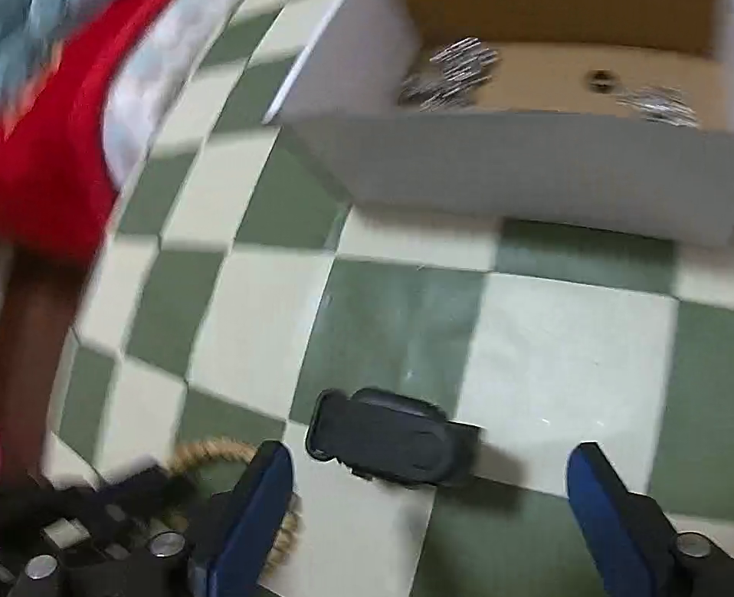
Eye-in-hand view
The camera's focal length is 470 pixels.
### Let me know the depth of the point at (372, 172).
The depth is 192 millimetres.

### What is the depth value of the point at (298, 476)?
Roughly 195 millimetres.

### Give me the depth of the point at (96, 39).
Looks like 459 millimetres.

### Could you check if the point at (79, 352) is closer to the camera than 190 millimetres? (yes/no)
no

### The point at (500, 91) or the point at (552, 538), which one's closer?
Should be the point at (552, 538).

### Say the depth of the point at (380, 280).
The depth is 209 millimetres.

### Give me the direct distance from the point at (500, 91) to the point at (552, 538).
Around 204 millimetres, point to point.

